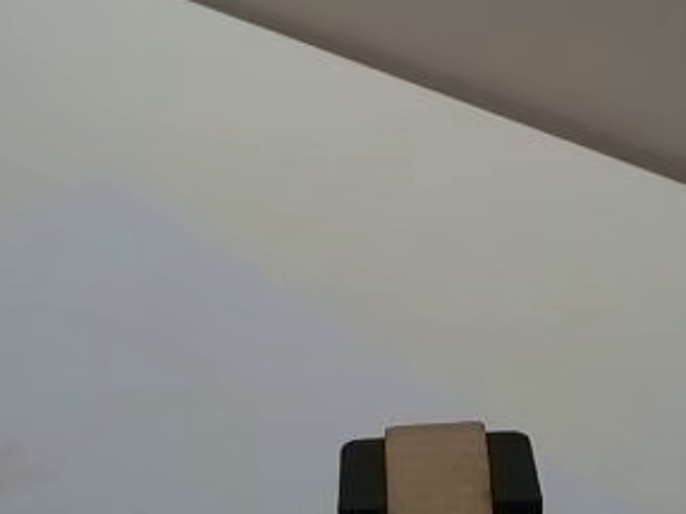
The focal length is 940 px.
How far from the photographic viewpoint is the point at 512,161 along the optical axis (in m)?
0.32

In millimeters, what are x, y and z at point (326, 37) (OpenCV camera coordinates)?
(-7, -90, 384)

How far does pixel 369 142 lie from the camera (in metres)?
0.32

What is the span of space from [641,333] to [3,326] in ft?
0.58

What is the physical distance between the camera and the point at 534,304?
270 mm

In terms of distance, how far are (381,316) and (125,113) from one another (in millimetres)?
126

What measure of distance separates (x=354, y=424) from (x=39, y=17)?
0.23 meters

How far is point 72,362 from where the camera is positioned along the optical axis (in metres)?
0.25

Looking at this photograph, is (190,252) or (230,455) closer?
(230,455)

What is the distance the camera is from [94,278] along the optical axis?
0.28 metres

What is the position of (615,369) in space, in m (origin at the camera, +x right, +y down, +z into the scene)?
(0.075, 0.031, 0.254)

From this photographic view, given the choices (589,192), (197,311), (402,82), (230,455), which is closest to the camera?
(230,455)

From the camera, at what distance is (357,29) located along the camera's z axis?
372 mm

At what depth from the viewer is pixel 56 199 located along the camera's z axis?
298mm

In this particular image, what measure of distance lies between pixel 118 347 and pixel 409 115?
0.14 metres

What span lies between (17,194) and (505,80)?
174mm

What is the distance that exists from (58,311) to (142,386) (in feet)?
0.12

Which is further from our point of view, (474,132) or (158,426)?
(474,132)

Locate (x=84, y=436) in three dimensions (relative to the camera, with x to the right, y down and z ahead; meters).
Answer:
(-0.063, 0.044, 0.239)

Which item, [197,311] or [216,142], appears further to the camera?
[216,142]

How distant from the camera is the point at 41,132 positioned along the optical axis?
0.32 meters

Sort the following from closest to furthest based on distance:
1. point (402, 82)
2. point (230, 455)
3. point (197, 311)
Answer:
point (230, 455) → point (197, 311) → point (402, 82)

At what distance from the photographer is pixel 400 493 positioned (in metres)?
0.15
